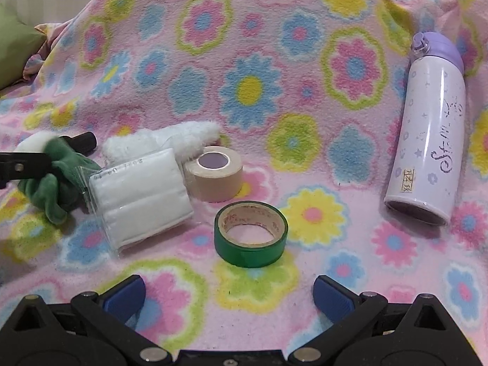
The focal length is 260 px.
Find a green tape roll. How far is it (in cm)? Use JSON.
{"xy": [241, 213], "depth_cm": 18.4}
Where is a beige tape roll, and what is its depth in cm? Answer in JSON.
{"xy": [214, 176], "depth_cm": 19.8}
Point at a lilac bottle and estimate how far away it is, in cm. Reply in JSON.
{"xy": [427, 167], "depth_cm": 15.6}
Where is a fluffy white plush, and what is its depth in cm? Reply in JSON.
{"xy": [191, 137], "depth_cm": 20.8}
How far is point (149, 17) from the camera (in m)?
0.243
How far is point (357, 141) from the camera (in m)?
0.214
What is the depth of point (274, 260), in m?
0.161
